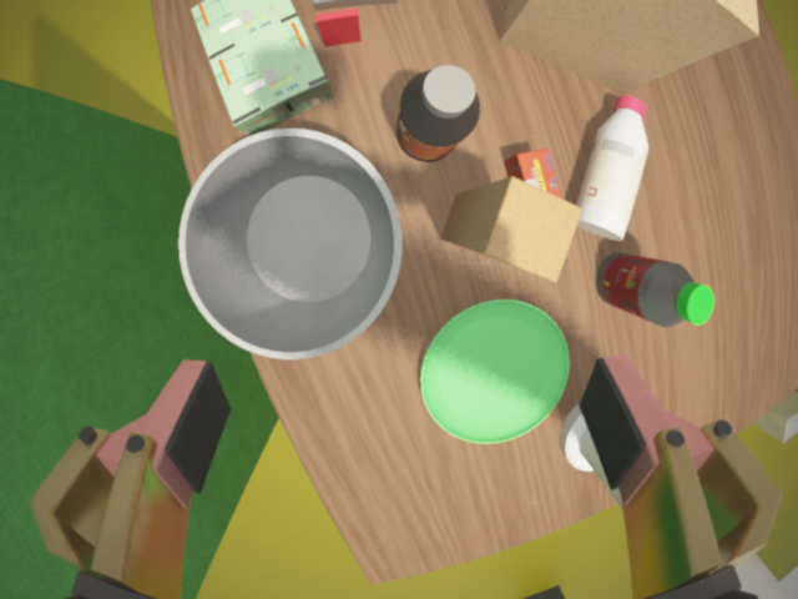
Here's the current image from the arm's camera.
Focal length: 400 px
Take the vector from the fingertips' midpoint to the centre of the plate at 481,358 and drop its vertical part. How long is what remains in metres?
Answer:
0.14 meters
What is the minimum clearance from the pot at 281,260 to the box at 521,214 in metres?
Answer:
0.04 meters
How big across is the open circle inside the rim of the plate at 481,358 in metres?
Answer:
0.14 meters
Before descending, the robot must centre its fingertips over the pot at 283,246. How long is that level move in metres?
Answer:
0.07 meters
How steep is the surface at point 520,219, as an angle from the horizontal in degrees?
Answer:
0 degrees
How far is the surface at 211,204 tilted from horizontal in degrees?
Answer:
85 degrees
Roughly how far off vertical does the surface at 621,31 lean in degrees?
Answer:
0 degrees
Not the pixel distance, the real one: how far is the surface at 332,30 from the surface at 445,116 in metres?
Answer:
0.15 meters
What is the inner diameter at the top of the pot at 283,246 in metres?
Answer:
0.14 meters
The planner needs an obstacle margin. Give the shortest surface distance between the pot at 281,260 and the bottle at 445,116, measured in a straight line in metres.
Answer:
0.03 meters
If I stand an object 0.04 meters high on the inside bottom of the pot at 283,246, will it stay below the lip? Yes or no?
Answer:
yes
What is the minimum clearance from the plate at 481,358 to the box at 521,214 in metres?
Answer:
0.04 meters
